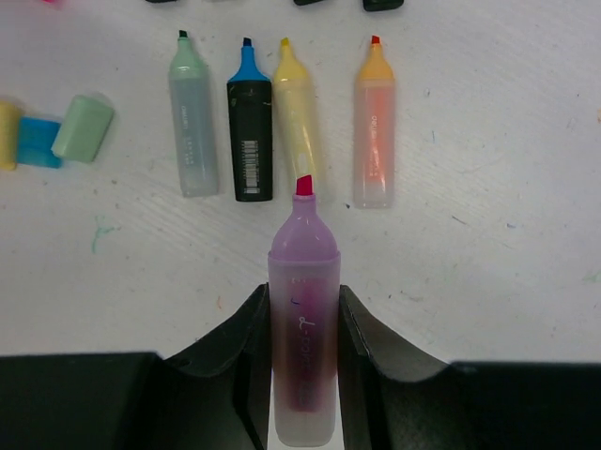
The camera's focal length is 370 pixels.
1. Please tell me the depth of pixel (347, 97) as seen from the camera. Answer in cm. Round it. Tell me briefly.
About 23cm from the camera.
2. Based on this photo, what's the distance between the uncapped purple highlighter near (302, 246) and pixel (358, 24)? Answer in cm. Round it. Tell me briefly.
Best guess: 18cm.
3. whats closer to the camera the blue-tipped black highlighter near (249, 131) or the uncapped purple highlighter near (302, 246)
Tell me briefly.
The uncapped purple highlighter.
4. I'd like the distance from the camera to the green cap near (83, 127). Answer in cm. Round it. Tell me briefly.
Estimated at 23cm.
